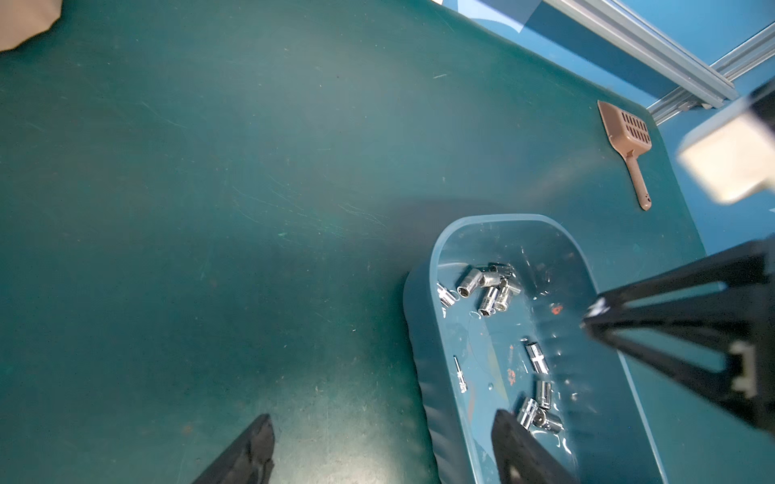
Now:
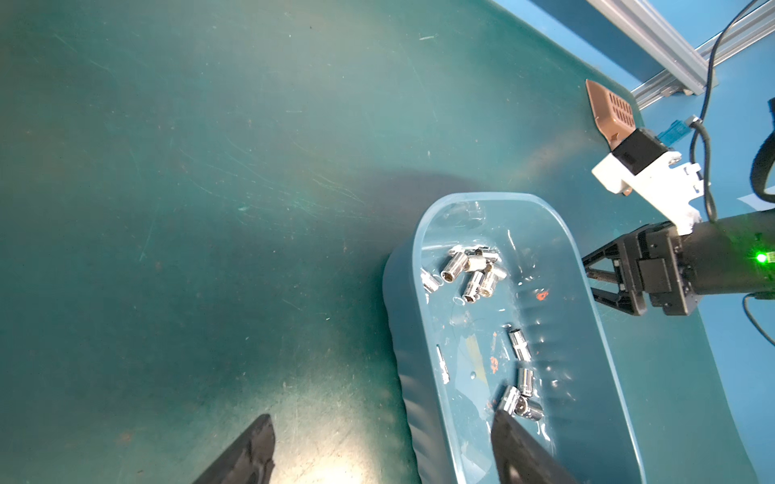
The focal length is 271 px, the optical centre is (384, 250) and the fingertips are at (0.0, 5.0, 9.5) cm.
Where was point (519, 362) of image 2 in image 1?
[537, 375]
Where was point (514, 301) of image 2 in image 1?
[530, 316]
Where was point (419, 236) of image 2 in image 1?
[435, 255]
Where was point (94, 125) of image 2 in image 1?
[168, 170]
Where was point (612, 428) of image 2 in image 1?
[632, 441]
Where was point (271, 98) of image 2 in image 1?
[305, 139]
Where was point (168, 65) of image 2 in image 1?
[224, 119]
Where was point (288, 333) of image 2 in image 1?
[319, 342]
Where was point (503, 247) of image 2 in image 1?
[517, 264]
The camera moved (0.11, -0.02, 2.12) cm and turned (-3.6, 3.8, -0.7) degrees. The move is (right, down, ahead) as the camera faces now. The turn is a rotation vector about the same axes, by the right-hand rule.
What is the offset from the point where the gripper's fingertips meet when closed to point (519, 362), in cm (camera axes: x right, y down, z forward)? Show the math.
Match in image 1: (537, 375)
Lens distortion: small
With the camera's turn undone = (537, 375) rotated by (3.6, -3.8, 0.7) degrees = (509, 353)
Parallax in x = 509 - 519 = -10 px
Pixels from centre = 509 - 384 = 125 px
Depth = (focal length * move right - pixels from centre * move ahead) / parallax = (271 * 0.11 - 125 * 2.12) / (-10) = (29.81 - 265) / (-10) = -235.19 / (-10) = 23.5 cm
Right of the camera ~ 11.7 cm
Down from the camera ~ 9.1 cm
Offset = (right, down, depth) - fingertips = (11.7, 9.1, 23.5) - (0.0, 5.0, 9.5) = (11.7, 4.1, 14.0) cm
Is that point where the fingertips would close? no
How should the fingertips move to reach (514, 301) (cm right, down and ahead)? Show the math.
Match in image 1: (530, 316)
Lens distortion: small
With the camera's turn undone = (530, 316) rotated by (3.6, -3.8, 0.7) degrees = (505, 298)
Parallax in x = 505 - 514 = -9 px, too small to triangulate
Depth ~ 25.0 cm
Right of the camera ~ 12.0 cm
Down from the camera ~ 4.4 cm
Offset = (right, down, depth) - fingertips = (12.0, 4.4, 25.0) - (0.0, 5.0, 9.5) = (12.0, -0.6, 15.5) cm
Is that point where the fingertips would close? no
